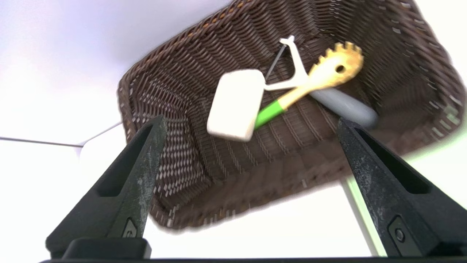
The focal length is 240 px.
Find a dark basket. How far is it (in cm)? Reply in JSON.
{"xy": [223, 176], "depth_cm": 31.9}
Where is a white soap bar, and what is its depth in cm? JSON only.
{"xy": [240, 86], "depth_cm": 29.9}
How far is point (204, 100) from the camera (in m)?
0.35
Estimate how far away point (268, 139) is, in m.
0.30
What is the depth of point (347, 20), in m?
0.25
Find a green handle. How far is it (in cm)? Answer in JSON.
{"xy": [273, 110], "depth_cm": 28.0}
